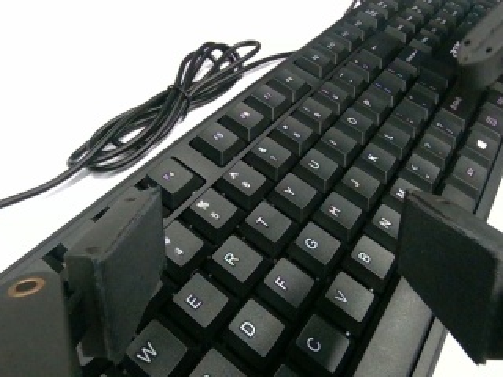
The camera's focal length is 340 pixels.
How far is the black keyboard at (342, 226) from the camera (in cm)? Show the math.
Real size ≈ 13.8 cm
Edge pixels: (242, 93), (438, 352)
Size in the image = √((438 − 242)² + (352 − 93)²) = 325 px
Depth = focal length × real size ÷ size in the image = 340 × 13.8 ÷ 325 = 14.4 cm
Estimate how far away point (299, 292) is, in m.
0.116
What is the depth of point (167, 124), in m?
0.167
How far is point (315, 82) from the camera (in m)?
0.188
